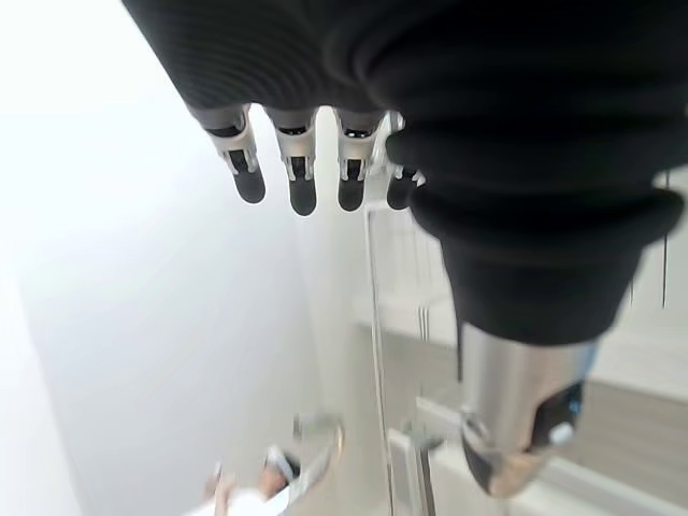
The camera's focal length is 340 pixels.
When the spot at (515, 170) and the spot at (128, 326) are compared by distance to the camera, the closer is the spot at (515, 170).
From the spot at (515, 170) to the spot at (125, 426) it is 1.410 m.
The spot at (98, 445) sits 1.049 m from the camera.
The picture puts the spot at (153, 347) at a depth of 1.166 m.
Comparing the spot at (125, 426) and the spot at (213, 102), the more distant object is the spot at (125, 426).
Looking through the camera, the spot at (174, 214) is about 1.211 m away.
